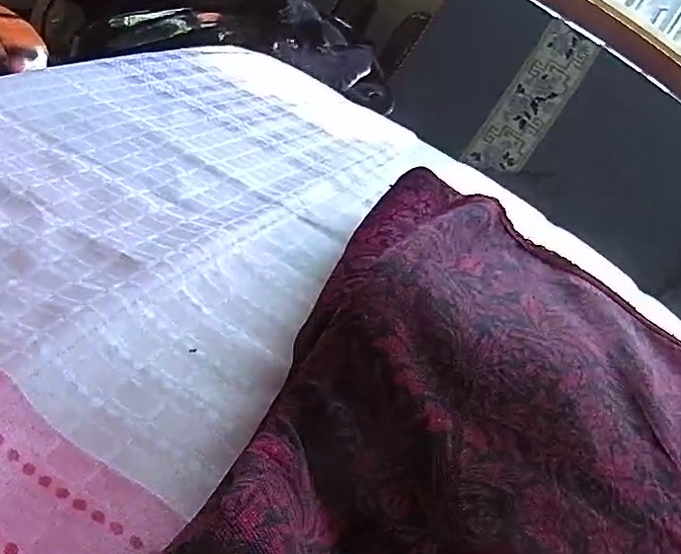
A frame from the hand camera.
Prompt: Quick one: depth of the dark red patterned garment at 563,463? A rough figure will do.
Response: 15 centimeters, roughly.

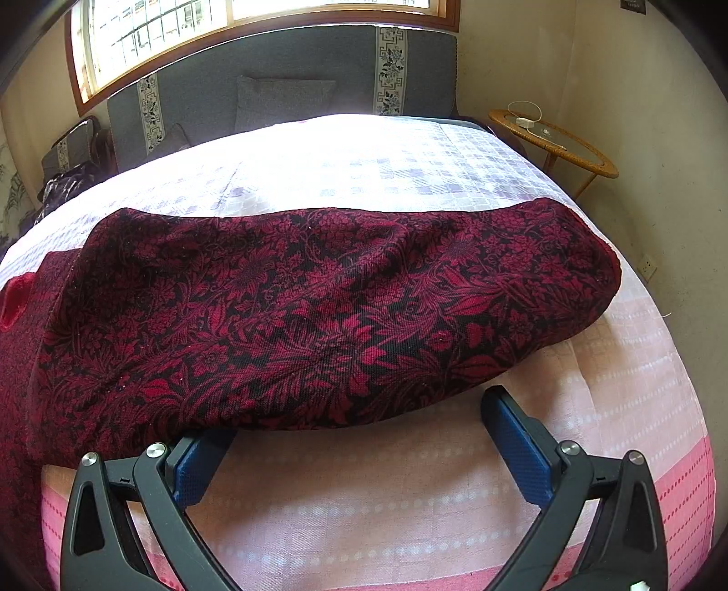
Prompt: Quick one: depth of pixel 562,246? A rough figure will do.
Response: 12 centimeters, roughly.

